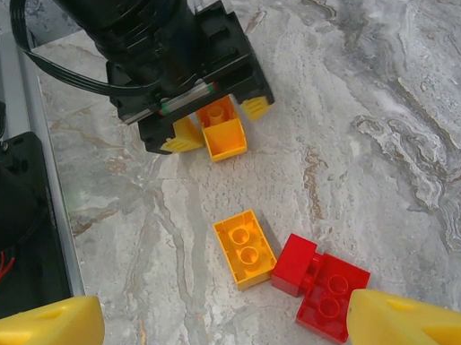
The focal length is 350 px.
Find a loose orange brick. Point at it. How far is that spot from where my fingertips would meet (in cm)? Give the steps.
Where the fingertips would meet: at (224, 309), depth ≈ 9.3 cm
Loose orange brick: at (244, 246), depth ≈ 25.1 cm
Ahead = object depth - fingertip depth = 25.1 - 9.3 = 15.8 cm
Right of the fingertips ≈ 1.6 cm
Down from the fingertips ≈ 1.5 cm
Total distance = √(ahead² + right² + down²) = √(15.8² + 1.6² + 1.5²) = 16.0 cm
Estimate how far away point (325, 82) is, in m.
0.35
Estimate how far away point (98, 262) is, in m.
0.28
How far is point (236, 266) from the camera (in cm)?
25.0
